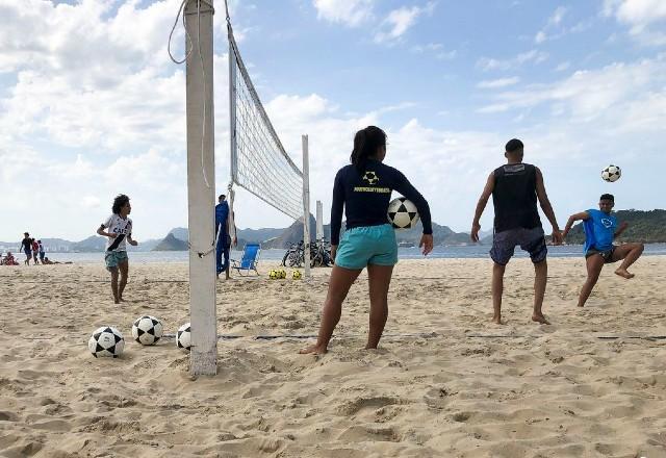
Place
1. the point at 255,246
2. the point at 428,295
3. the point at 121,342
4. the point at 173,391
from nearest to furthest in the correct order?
the point at 173,391, the point at 121,342, the point at 428,295, the point at 255,246

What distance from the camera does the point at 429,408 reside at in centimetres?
242

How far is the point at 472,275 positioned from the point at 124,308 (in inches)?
283

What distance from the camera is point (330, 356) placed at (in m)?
3.36

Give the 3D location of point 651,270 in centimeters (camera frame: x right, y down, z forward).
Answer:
(654, 84, 1128)

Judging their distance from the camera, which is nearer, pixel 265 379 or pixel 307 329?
pixel 265 379

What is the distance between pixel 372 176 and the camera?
3365mm

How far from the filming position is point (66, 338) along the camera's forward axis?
13.8 feet

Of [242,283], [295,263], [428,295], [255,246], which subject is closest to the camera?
[428,295]

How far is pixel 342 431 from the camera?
2199 millimetres

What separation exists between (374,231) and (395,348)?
88cm

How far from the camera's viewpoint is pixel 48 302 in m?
6.71

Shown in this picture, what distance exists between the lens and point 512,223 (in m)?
4.69

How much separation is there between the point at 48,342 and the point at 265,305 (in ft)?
7.50

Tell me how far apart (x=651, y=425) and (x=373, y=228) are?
5.71 ft

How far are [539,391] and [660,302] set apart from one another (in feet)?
13.6

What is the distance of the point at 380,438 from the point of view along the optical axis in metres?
2.15

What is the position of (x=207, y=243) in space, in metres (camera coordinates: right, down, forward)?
(-0.69, 0.08, 3.01)

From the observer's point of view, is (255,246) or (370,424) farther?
(255,246)

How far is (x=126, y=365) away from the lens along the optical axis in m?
3.44

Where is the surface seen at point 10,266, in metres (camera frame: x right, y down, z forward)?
(-10.96, 1.29, 18.72)

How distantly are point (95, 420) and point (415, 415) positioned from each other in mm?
1385
